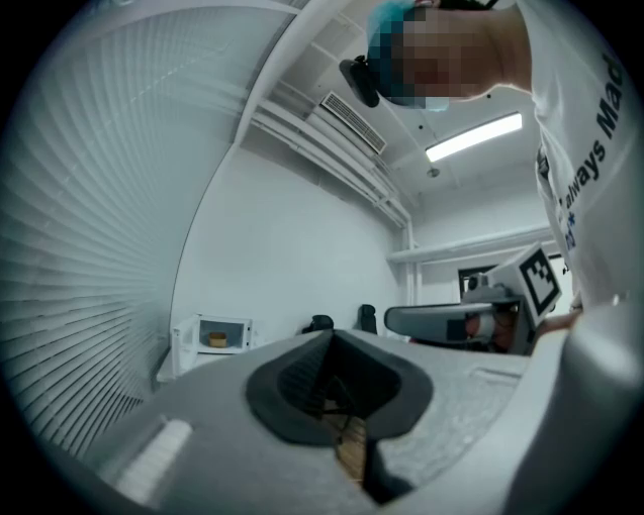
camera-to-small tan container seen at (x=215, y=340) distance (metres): 1.0
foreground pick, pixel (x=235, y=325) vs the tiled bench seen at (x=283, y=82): Not in this picture.
